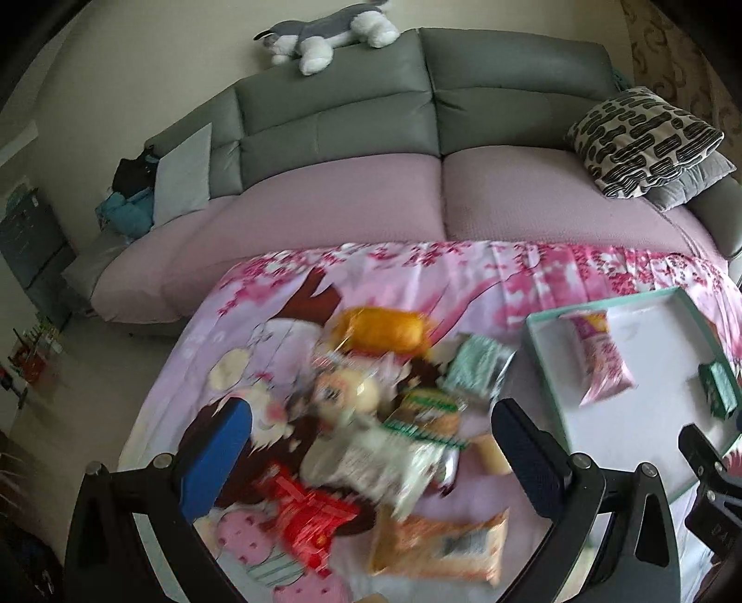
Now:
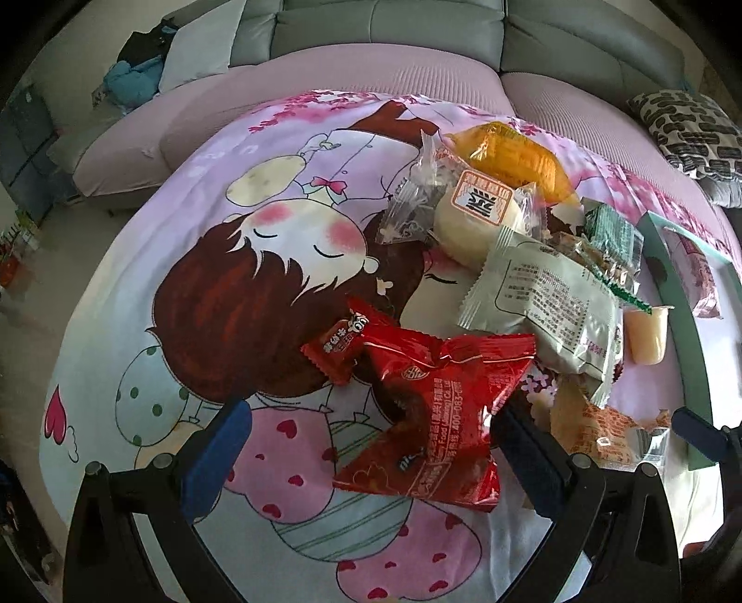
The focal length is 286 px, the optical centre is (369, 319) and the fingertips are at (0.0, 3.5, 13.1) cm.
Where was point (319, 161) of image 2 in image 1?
[258, 354]
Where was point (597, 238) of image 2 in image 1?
[449, 380]
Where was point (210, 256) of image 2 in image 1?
[204, 427]
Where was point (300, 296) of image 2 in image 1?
[251, 453]
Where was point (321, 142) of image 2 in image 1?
[260, 333]
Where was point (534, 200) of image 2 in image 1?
[392, 363]
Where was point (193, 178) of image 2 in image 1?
[187, 359]
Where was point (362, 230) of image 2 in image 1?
[285, 407]
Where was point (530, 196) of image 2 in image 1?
[387, 363]
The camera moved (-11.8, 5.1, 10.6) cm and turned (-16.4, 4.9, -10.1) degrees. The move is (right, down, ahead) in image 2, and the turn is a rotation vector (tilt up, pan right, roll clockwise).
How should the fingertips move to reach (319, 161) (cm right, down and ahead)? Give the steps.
Same point in image 1: (258, 354)
Lens distortion: large, but it mostly cancels out here
Corrected for the turn = (258, 354) rotated by (16.4, -4.9, 10.1) degrees = (229, 248)
Parallax in x = 229 - 319 = -90 px
Pixels from centre = 229 - 369 = -140 px
Depth = (focal length × move right - pixels from centre × move ahead) / parallax = (286 × (-11.8) - (-140) × 10.6) / (-90) = (-3374.8 - (-1484)) / (-90) = -1890.8 / (-90) = 21.0 cm
Right of the camera ≈ -4.2 cm
Down from the camera ≈ -13.2 cm
Offset = (right, down, depth) - fingertips = (-4.2, -13.2, 21.0) - (0.0, 3.5, 13.1) = (-4.2, -16.7, 7.9) cm
Between the fingers? no
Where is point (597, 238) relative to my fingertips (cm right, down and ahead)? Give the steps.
Same point in image 1: (449, 380)
Lens distortion: too large to triangulate
Depth by eye ≈ 14.9 cm
Right of the camera ≈ 16.2 cm
Down from the camera ≈ -5.8 cm
Offset = (right, down, depth) - fingertips = (16.2, -5.8, 14.9) - (0.0, 3.5, 13.1) = (16.2, -9.3, 1.8) cm
Between the fingers? no
